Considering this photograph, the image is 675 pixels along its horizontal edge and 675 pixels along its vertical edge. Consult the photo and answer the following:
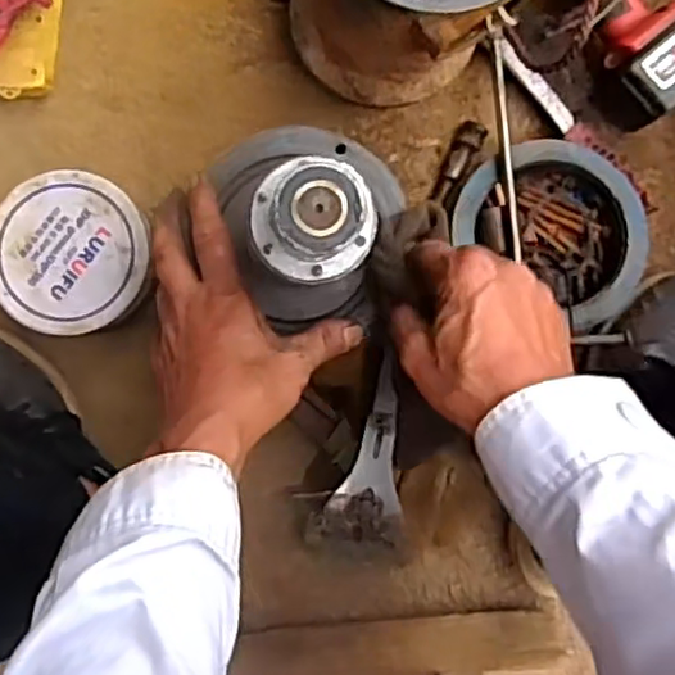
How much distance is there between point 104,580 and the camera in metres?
0.342

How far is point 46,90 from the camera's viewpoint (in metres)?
0.644

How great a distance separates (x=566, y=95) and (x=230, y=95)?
269mm

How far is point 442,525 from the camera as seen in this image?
700 millimetres

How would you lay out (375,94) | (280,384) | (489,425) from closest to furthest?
(489,425) < (280,384) < (375,94)

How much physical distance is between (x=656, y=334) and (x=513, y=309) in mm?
291

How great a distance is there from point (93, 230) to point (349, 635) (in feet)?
1.215

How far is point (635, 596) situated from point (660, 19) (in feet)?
1.560

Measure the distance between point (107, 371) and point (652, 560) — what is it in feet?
1.511

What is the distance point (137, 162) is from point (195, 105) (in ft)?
0.218

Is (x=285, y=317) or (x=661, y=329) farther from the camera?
(x=661, y=329)

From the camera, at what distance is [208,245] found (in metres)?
0.479

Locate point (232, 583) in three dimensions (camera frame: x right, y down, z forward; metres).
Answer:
(-0.050, 0.112, 0.392)

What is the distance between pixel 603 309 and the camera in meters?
0.678

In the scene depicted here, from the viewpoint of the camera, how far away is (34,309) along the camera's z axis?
0.582 metres

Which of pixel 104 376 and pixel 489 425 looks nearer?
pixel 489 425

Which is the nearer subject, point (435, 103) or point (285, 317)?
point (285, 317)

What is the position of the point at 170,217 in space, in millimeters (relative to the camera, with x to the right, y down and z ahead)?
(-102, -73, 496)

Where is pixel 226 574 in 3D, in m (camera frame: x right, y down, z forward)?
(-0.052, 0.106, 0.386)

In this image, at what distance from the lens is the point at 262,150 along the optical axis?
19.91 inches

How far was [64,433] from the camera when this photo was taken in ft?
2.028

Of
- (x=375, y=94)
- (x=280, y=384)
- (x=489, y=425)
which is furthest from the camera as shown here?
(x=375, y=94)

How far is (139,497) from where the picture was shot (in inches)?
15.00
